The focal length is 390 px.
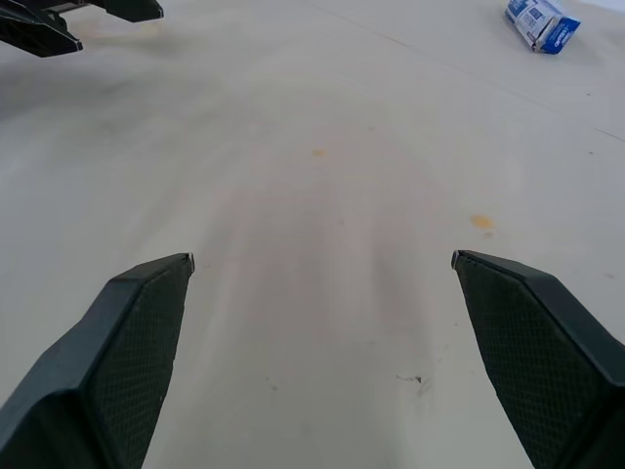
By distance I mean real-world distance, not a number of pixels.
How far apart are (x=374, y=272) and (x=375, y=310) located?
2.2 cm

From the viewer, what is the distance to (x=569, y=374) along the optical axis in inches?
2.40

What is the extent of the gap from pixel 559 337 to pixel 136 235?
18.6 cm

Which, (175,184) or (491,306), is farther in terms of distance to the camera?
(175,184)

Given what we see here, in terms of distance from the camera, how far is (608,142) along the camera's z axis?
0.288m

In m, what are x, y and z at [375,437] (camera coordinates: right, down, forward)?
(0.024, 0.071, 0.134)

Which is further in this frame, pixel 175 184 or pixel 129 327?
pixel 175 184

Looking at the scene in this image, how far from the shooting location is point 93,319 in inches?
2.52

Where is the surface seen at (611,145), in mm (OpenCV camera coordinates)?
(229, -67, 285)

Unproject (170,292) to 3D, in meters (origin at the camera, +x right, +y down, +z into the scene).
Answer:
(-0.030, 0.013, 0.086)

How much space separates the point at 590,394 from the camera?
5.7 cm

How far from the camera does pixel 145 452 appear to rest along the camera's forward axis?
0.231ft

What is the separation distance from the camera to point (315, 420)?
0.136 metres

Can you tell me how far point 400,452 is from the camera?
0.425 feet

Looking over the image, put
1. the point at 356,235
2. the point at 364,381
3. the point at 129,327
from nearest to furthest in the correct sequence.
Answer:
the point at 129,327
the point at 364,381
the point at 356,235

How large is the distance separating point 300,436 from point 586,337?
0.325ft

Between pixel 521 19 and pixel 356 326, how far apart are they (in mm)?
472

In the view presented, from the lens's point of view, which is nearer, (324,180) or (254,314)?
(254,314)

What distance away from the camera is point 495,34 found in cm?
45.1

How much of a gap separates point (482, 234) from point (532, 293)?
5.89 inches

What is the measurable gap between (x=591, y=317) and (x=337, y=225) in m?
0.149

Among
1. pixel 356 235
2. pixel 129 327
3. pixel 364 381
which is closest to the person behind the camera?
pixel 129 327

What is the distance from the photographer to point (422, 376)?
14.9cm
